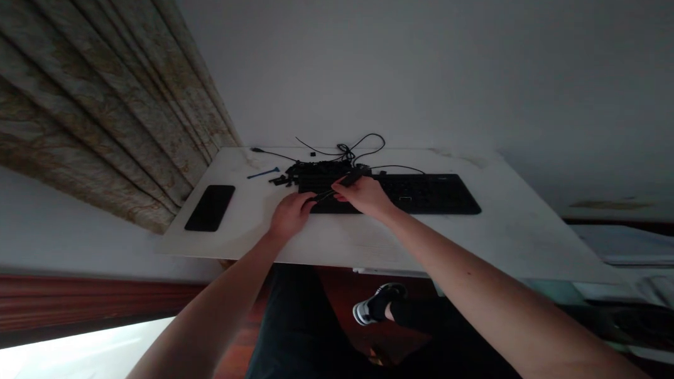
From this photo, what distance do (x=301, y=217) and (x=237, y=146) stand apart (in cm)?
41.7

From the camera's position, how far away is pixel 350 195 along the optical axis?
37.5 cm

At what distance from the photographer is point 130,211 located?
337 mm

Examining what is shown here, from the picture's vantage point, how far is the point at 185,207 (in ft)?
1.464

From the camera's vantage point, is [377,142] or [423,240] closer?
[423,240]

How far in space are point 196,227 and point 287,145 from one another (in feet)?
1.322

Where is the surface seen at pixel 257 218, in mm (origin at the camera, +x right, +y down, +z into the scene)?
(-197, 93, 466)

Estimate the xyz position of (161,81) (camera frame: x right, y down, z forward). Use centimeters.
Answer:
(-32.3, -26.6, 28.7)

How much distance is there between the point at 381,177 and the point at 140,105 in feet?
1.806

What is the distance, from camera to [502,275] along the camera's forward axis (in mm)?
282

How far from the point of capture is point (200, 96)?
15.38 inches

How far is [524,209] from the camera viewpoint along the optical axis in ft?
1.709

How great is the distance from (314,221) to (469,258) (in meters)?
0.279

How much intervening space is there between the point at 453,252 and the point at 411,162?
379mm

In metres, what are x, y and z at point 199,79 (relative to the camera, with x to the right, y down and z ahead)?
(-0.302, -0.324, 0.357)

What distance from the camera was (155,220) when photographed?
0.400 m

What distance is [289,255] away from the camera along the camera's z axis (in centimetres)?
43.0

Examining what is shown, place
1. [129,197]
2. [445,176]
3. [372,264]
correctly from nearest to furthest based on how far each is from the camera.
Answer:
[129,197], [372,264], [445,176]

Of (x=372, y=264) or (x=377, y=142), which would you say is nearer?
(x=372, y=264)

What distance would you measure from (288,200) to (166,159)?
11.26 inches

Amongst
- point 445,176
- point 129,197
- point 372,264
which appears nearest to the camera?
point 129,197

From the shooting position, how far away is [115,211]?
0.301 m
